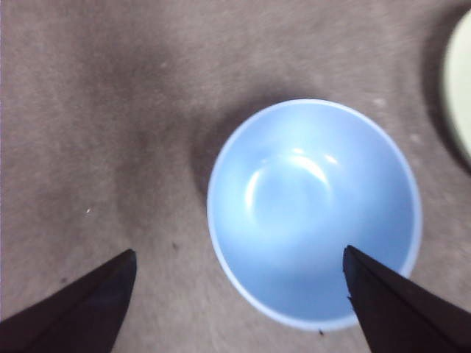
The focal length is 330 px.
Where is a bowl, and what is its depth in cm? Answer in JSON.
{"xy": [314, 213], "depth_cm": 25.1}
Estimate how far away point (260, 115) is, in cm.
20.5
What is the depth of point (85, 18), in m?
0.250
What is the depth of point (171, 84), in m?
0.255
